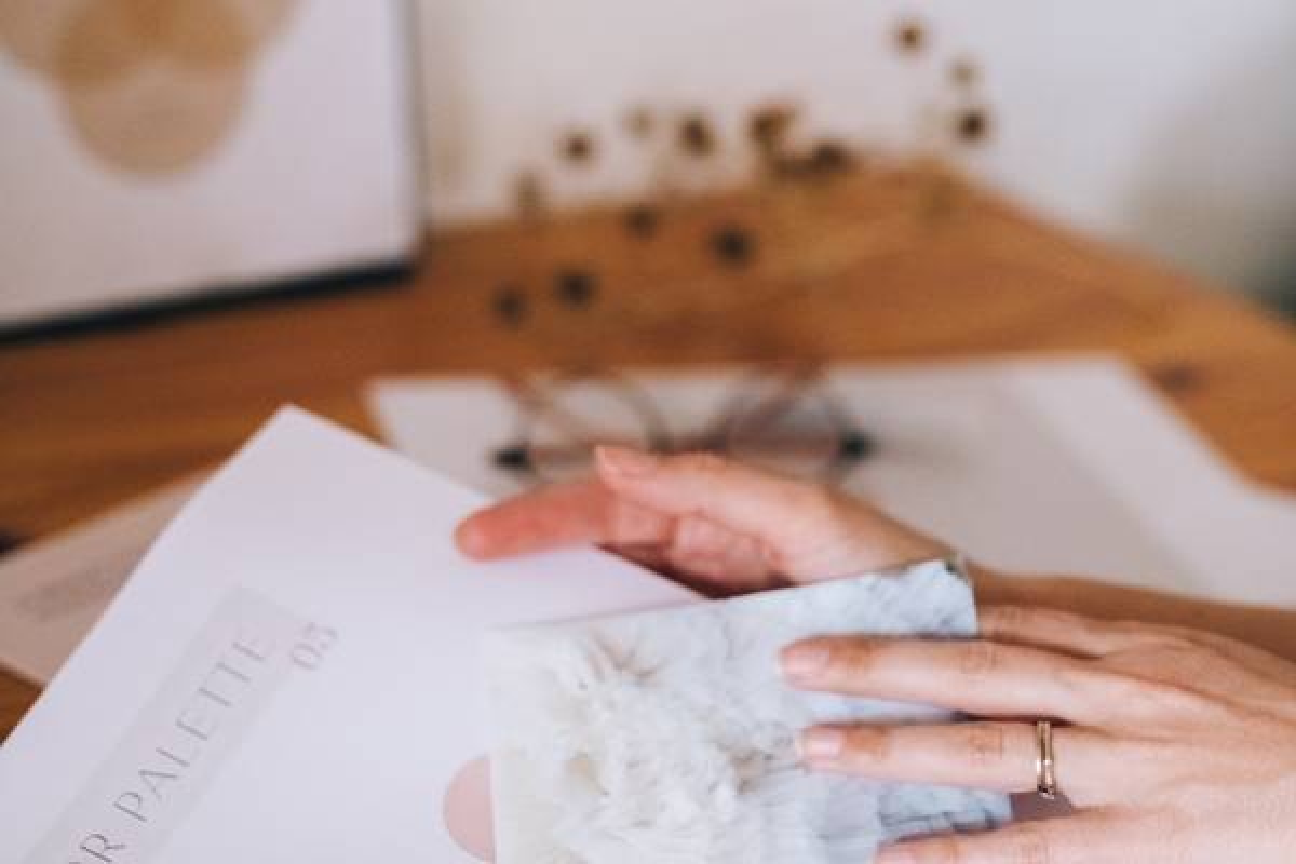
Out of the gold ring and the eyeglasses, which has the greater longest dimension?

the eyeglasses

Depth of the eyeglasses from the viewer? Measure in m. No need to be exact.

0.68 m

